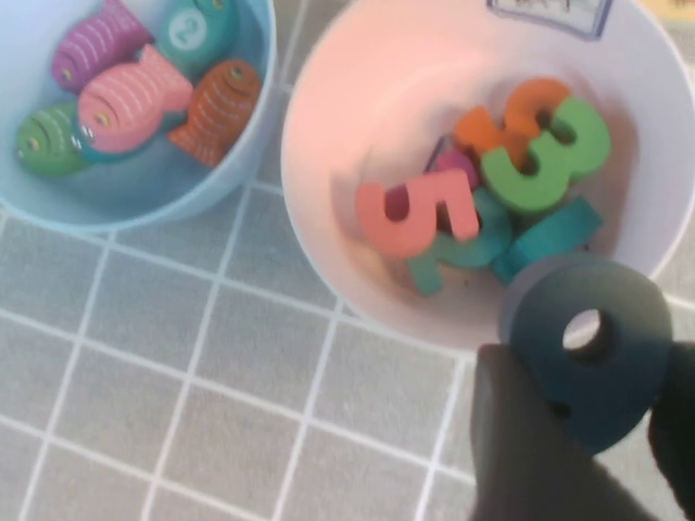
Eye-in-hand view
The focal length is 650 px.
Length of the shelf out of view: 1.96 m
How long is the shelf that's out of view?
1.96 m
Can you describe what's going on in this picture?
Two bowls sit on a grey surface with a grid of white lines, one light blue with colourful toy fish and one pink with colourful toy numbers. At the lower right, dark gripper fingers are beside a dark, rounded piece with a hole in it, close to the camera.
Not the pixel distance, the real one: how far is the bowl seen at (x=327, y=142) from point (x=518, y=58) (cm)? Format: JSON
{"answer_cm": 7.4}
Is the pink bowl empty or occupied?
Occupied
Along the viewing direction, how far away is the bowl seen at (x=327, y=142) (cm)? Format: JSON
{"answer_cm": 22.5}
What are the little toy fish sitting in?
A light blue bowl
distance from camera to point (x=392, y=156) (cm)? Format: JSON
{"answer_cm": 24.2}
